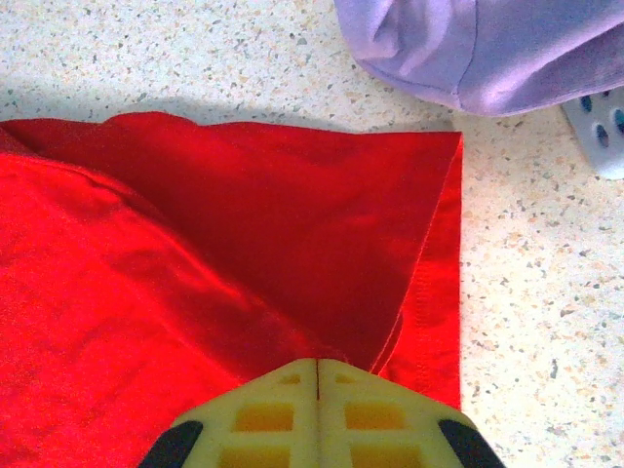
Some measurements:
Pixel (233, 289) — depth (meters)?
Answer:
0.183 m
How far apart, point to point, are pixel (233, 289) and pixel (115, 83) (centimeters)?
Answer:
15.2 cm
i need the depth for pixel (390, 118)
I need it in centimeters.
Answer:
18.3 cm
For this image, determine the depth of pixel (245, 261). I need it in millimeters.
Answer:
192 mm
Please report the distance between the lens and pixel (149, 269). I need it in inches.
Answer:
7.7 in
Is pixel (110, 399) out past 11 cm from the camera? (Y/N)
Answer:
Y
